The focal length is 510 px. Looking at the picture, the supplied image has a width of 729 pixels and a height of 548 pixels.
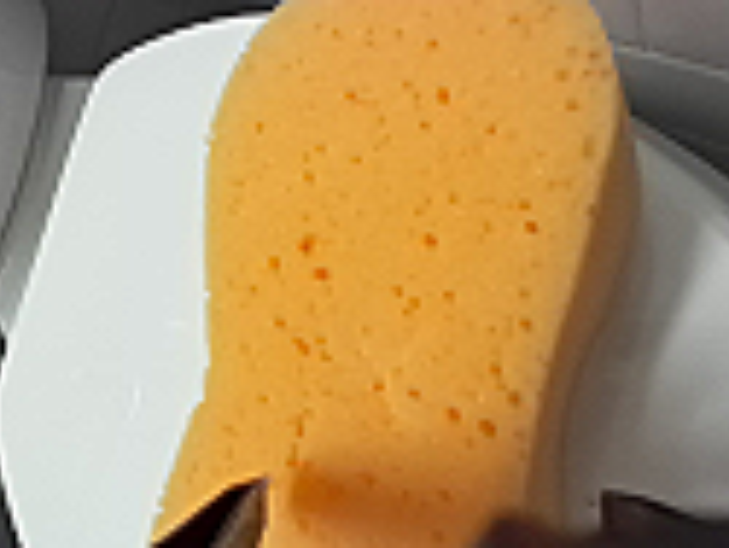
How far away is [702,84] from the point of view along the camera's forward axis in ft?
0.68

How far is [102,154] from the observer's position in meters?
0.33

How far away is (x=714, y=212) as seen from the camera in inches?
5.68

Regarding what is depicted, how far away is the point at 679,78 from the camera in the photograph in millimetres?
210

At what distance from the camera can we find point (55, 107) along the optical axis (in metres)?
0.42

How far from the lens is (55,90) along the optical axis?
41.9 centimetres
